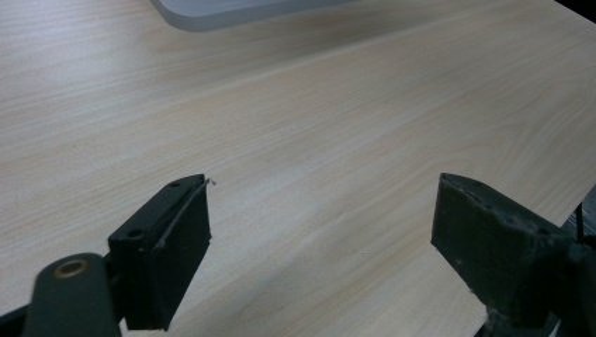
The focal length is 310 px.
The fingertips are 1.9 inches off the table.
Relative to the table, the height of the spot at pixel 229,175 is 0.0 inches.
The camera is 5.5 inches above the table.
